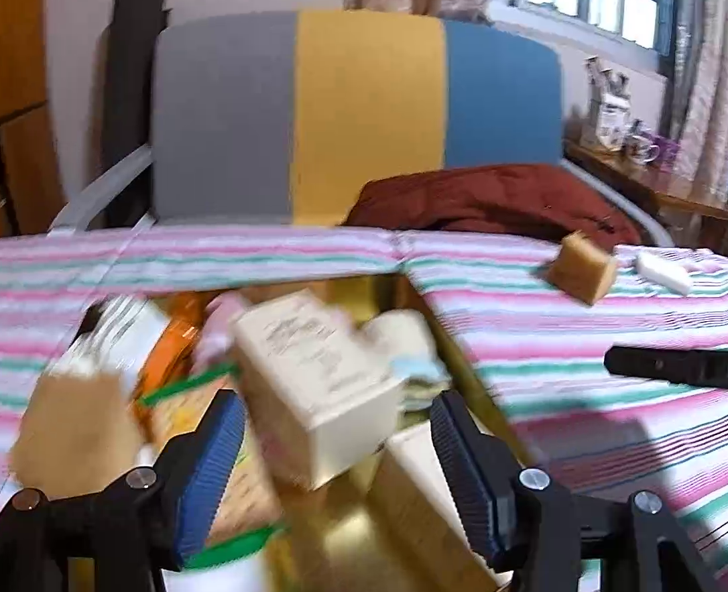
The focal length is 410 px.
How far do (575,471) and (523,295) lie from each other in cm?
23.0

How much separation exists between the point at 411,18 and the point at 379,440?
107.4 cm

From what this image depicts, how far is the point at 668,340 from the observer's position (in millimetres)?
389

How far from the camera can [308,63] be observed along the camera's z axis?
2.919 feet

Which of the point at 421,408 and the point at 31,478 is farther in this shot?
the point at 421,408

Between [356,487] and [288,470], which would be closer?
[288,470]

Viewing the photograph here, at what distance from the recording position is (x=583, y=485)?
233 mm

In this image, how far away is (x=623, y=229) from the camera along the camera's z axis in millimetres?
665

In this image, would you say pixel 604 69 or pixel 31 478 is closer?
pixel 31 478

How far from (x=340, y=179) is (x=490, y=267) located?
0.617 meters

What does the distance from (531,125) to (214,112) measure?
33.22 inches

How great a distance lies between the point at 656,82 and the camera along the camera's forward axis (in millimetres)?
1231

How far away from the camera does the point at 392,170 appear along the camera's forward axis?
1002 millimetres

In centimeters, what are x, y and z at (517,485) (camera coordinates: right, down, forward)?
(3.2, 3.9, 7.5)

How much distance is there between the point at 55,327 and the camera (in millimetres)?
326

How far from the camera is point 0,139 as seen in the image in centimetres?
75.6

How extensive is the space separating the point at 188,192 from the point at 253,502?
3.197 ft

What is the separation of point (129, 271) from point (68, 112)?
115.5cm

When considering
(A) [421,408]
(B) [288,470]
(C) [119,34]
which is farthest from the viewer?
(C) [119,34]

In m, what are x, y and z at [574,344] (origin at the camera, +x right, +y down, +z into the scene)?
(0.209, 0.049, 0.368)

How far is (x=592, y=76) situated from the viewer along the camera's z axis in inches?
42.73

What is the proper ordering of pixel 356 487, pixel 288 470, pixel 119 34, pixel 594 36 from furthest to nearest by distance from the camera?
pixel 594 36 → pixel 119 34 → pixel 356 487 → pixel 288 470

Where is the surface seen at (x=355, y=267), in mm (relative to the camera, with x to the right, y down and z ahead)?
(-9, -31, 453)
